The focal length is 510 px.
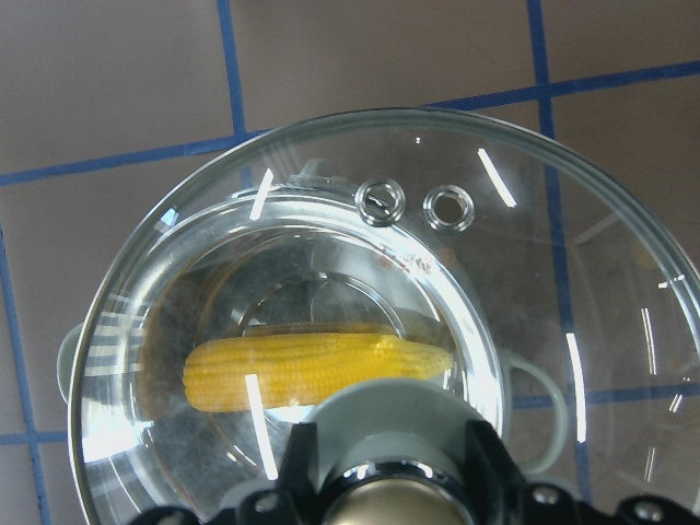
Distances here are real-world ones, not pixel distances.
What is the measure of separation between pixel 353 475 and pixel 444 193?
131mm

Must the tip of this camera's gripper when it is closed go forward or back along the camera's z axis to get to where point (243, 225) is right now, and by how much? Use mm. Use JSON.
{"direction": "forward", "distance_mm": 54}

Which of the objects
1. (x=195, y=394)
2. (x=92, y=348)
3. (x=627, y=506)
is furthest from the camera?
(x=195, y=394)

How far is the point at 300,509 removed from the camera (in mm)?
116

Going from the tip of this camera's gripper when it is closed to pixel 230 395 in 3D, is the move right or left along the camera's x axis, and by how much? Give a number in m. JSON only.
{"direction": "left", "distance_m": 0.071}

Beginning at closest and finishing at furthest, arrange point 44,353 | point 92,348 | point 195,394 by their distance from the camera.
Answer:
point 92,348
point 195,394
point 44,353

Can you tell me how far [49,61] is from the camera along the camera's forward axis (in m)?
0.439

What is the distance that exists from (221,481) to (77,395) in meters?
0.075

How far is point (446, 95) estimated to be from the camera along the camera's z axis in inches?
15.53

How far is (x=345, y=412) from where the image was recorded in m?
0.155

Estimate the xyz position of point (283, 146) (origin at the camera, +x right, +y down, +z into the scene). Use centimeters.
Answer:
(-2.8, -4.3, 19.3)

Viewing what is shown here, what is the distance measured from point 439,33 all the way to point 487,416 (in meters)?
0.290

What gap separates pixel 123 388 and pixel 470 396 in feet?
0.538

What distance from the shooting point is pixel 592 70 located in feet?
1.240

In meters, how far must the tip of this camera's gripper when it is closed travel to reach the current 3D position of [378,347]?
0.110

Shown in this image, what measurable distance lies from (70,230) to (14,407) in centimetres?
17.9

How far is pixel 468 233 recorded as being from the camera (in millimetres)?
250

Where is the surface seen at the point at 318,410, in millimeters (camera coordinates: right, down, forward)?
(-12, 47, 157)

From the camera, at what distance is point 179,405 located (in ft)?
0.750

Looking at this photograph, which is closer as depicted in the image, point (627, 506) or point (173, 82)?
point (627, 506)

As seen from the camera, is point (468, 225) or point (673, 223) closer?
point (468, 225)

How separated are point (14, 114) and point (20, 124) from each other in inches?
0.40

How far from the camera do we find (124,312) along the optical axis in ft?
0.667

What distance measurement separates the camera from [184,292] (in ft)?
0.707

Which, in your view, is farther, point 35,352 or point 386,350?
point 35,352

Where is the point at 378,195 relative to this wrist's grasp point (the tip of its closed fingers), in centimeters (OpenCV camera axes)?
(-0.1, -8.7, 5.1)

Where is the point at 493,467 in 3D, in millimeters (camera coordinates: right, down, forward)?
(35, 53, 127)
